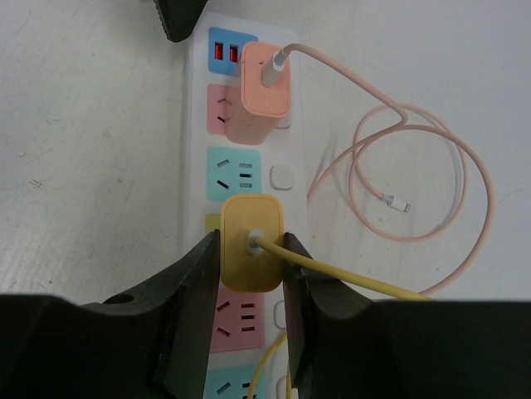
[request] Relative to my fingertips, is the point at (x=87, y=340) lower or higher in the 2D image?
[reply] The point at (x=87, y=340) is lower in the 2D image.
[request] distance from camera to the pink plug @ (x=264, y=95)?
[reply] Around 0.167 m.
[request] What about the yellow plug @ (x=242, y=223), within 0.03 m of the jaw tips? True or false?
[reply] true
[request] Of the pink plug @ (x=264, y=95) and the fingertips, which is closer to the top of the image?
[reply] The pink plug @ (x=264, y=95) is closer to the top edge than the fingertips.
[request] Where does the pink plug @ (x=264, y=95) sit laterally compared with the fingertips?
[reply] It's 0.005 m right.
